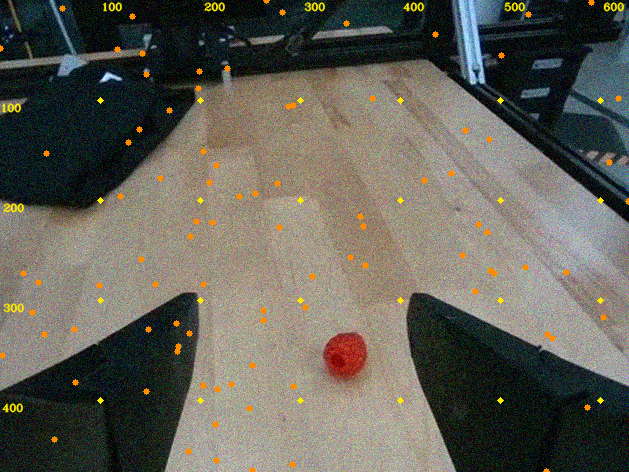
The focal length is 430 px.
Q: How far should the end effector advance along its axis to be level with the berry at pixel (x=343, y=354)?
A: It's 4 inches.
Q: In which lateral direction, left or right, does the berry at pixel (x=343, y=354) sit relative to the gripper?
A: Hmm, right.
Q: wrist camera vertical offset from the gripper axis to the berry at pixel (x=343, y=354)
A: Nudge it 3 inches down.
